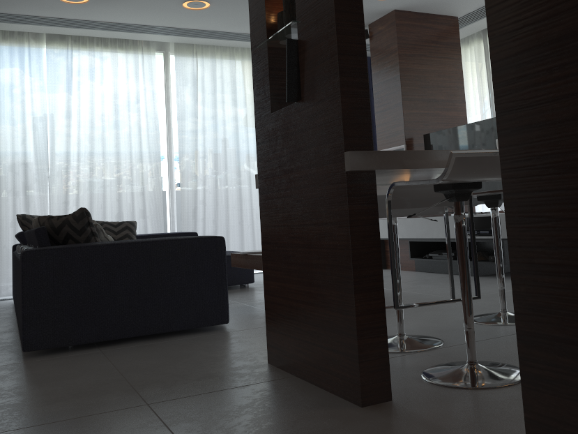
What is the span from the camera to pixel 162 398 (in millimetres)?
2138

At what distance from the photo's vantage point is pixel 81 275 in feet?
10.1

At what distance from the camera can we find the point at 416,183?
206cm

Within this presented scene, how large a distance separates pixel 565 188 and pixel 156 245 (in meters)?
2.43

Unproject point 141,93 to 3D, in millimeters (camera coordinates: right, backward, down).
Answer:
(-1578, -6573, -1319)

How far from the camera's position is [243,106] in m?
6.98

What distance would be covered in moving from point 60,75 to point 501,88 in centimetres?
582

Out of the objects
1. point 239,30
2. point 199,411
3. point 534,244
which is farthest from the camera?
point 239,30

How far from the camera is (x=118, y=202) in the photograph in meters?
6.40

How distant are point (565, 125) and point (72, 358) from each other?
2461 millimetres

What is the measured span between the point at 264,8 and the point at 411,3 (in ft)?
12.4

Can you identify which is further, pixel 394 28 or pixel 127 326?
pixel 394 28

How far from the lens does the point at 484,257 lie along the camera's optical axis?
16.4 feet

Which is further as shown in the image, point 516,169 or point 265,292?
point 265,292

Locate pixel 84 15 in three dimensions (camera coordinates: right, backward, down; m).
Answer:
(-1.89, -5.60, -1.86)

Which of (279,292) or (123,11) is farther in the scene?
(123,11)

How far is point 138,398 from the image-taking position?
7.09 ft

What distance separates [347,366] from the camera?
1941 mm

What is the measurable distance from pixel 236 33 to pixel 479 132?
278 centimetres

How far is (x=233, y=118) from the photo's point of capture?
22.6ft

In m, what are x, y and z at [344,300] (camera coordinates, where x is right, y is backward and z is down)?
(0.17, -1.94, 0.26)

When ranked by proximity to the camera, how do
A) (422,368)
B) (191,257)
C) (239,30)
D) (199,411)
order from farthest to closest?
(239,30) → (191,257) → (422,368) → (199,411)

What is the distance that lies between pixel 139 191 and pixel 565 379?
5.77 metres
